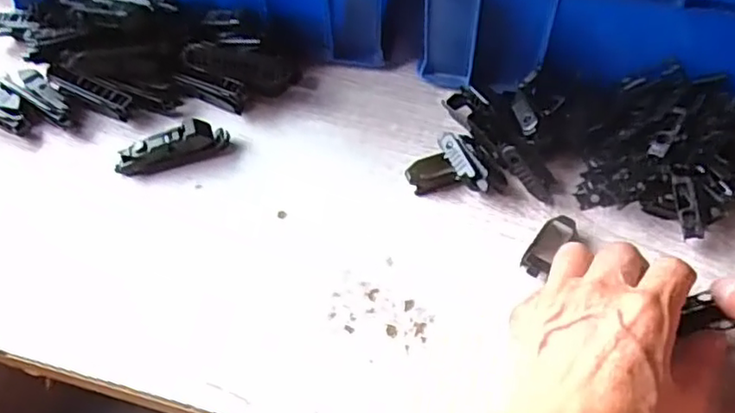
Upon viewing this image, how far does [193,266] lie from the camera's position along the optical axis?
42.2cm

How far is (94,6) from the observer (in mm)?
476

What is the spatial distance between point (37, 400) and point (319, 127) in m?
0.94

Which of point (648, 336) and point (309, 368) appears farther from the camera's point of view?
point (309, 368)

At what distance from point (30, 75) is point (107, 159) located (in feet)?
0.33

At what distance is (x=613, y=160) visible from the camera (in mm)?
430

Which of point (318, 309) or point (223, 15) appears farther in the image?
point (223, 15)

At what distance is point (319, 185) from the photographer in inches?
17.72

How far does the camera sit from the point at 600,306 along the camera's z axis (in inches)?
12.64

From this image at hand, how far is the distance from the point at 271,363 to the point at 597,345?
18.3 cm

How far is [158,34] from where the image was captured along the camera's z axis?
0.47m

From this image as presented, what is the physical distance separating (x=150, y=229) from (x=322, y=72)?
7.18 inches

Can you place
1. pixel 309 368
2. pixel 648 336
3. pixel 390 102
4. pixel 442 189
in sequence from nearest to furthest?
pixel 648 336 < pixel 309 368 < pixel 442 189 < pixel 390 102

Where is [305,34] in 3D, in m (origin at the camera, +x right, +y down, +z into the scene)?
(-0.048, -0.133, 0.491)

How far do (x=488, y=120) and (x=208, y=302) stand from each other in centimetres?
22.9

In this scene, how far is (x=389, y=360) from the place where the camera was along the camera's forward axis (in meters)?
0.38

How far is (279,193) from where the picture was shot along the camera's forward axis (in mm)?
446

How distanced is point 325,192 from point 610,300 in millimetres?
206

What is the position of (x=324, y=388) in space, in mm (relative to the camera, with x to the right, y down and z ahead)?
(-25, 105, 367)

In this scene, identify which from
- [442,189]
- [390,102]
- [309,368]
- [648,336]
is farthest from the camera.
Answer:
[390,102]

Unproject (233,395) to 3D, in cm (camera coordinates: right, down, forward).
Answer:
(-7.7, 10.9, 36.7)

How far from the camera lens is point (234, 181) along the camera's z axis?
453mm
